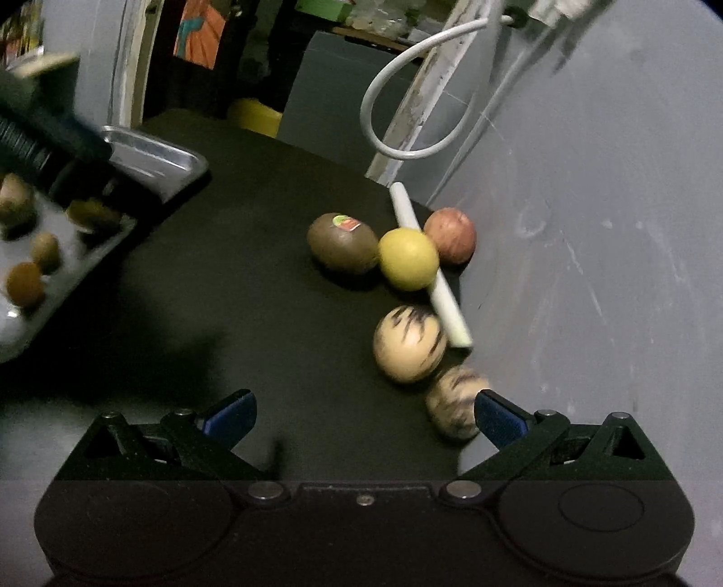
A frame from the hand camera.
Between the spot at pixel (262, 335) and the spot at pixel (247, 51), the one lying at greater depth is the spot at pixel (247, 51).
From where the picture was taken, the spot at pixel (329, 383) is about twenty-three centimetres away.
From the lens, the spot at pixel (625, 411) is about twelve centimetres away.
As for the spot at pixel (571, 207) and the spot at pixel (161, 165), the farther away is the spot at pixel (161, 165).
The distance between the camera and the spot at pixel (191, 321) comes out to twenty-two centimetres.
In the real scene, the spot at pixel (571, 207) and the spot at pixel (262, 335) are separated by twenty-six centimetres, point to point.
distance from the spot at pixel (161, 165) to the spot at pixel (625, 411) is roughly forty-five centimetres
